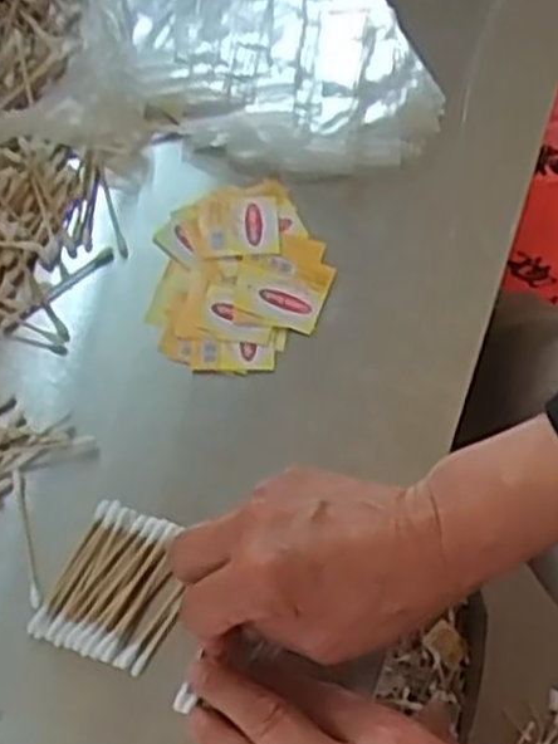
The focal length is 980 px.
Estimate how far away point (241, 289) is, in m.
0.522
